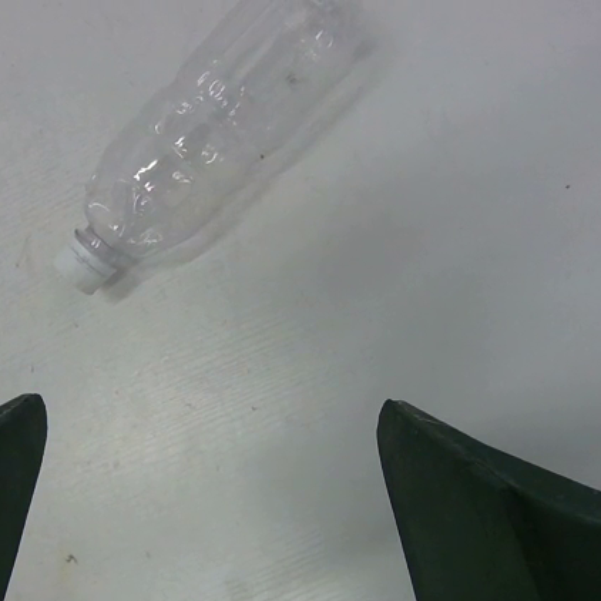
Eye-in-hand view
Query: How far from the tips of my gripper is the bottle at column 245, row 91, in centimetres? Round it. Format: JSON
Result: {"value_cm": 21}
